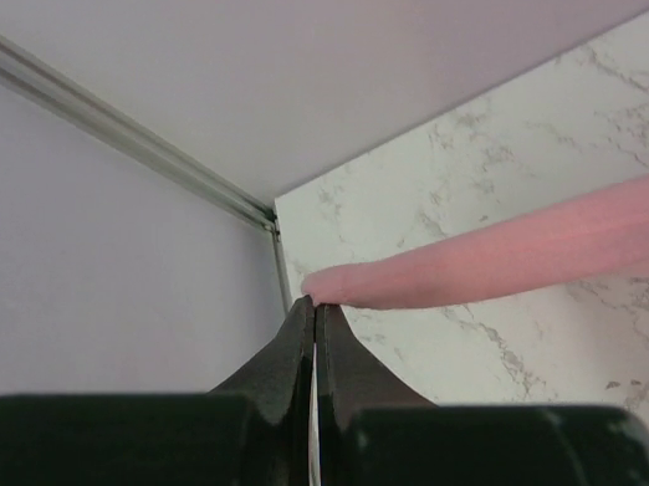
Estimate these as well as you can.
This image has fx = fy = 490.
The distance from the camera to the table located at (x=562, y=106) is 0.601 m.
Measured point to point, the surface at (x=526, y=310) and the surface at (x=648, y=139) are 0.233 m apart.
The surface at (x=103, y=147) and the surface at (x=546, y=421) differ in depth, and the closer of them is the surface at (x=546, y=421).
Measured from the camera, the surface at (x=526, y=310) is 0.547 m away.
The photo places the surface at (x=100, y=284) at a depth of 0.482 m.
